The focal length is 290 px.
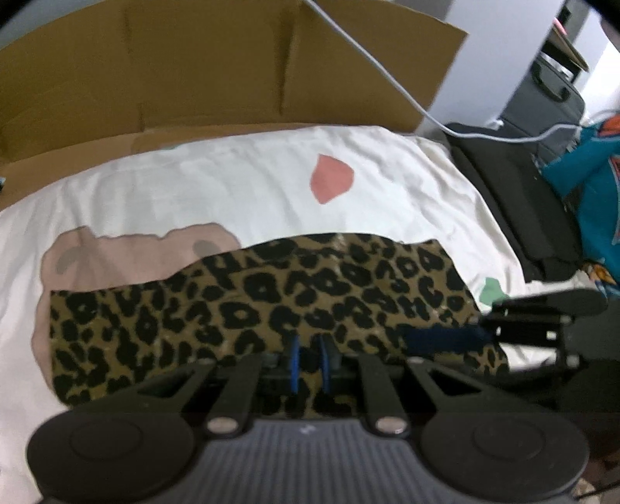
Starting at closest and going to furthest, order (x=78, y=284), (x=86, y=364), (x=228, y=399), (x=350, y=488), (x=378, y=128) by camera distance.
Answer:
1. (x=350, y=488)
2. (x=228, y=399)
3. (x=86, y=364)
4. (x=78, y=284)
5. (x=378, y=128)

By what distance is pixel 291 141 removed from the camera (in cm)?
34.1

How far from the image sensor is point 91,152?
0.988ft

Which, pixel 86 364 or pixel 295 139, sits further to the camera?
pixel 295 139

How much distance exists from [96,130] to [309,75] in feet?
1.06

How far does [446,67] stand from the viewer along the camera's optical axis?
0.31 m

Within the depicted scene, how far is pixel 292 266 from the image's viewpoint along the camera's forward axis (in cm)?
21.2

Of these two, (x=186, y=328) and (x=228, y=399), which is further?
(x=186, y=328)

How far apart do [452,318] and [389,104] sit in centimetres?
32.8

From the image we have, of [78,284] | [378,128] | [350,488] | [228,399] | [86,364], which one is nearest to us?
[350,488]

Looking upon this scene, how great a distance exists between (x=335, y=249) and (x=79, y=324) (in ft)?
0.73

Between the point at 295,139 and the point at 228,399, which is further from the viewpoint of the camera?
the point at 295,139

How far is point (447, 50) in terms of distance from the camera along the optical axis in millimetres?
288

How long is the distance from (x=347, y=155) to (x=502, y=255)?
24.5cm

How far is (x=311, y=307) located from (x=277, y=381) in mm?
112

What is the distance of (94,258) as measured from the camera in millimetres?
221

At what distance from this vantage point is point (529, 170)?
1.302 ft

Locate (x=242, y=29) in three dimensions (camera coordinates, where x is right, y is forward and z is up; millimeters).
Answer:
(-82, 248, 296)

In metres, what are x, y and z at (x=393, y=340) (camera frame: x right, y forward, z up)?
(0.065, 0.212, -0.053)

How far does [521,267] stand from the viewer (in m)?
0.31

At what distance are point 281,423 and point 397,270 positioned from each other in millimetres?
208

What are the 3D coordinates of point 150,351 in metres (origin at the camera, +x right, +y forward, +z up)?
(-0.116, 0.183, -0.058)

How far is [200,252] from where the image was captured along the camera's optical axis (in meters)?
0.25
